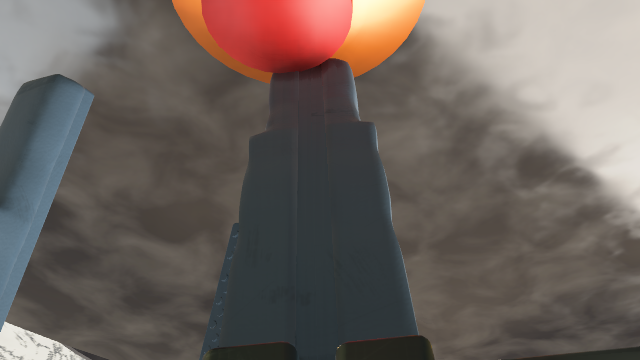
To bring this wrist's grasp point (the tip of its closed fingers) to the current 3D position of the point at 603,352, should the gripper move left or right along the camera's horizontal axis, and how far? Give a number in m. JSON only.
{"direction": "right", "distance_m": 0.031}

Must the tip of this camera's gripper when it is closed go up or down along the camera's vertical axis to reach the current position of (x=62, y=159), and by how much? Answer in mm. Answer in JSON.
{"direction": "down", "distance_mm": 20}

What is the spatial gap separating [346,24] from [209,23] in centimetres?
3.3

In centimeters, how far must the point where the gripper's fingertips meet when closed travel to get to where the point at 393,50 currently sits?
5.5

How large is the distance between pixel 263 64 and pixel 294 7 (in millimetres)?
20

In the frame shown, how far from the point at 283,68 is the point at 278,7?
20 millimetres

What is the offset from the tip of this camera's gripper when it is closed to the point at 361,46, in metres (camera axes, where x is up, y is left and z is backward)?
(0.019, -0.016, -0.034)

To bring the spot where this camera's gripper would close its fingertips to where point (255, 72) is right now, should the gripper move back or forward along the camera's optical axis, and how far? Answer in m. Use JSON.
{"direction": "forward", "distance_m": 0.049}

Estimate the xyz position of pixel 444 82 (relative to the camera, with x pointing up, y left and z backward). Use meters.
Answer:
(0.046, -0.059, -0.283)

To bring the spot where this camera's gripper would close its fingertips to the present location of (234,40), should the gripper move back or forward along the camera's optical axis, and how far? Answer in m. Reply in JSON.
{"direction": "back", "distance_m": 0.022}

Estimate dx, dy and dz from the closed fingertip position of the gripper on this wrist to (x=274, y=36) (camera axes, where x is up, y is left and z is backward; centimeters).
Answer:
(0.8, 0.9, 2.6)

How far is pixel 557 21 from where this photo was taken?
25.6cm

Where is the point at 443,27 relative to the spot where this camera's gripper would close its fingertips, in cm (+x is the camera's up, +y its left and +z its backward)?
(4.1, -5.5, -9.4)

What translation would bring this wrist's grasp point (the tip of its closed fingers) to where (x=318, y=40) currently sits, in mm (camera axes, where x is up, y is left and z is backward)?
(8, -1, 23)

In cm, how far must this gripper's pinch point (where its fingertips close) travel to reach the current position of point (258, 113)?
13.8

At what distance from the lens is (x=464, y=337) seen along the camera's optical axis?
1.544 feet

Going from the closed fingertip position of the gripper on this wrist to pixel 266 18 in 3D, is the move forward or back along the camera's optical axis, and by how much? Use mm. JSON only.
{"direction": "back", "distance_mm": 29}

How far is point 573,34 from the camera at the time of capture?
0.855 feet

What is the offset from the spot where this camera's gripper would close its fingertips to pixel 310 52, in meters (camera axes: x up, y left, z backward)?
(0.006, 0.001, 0.020)

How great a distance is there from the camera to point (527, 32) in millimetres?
261
